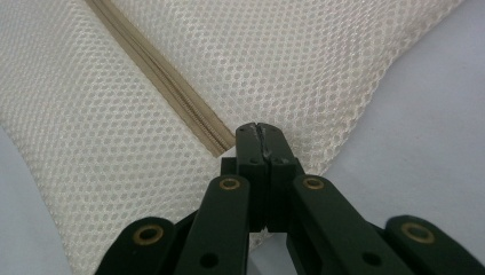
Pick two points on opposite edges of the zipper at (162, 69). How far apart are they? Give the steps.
Physical size ≈ 1.4 cm
Endpoints: (150, 80), (170, 63)
Size in pixels = √((170 - 150)² + (80 - 63)²) = 26 px
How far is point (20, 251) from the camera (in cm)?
11.6
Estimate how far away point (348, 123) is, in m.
0.095
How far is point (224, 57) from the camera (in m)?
0.118
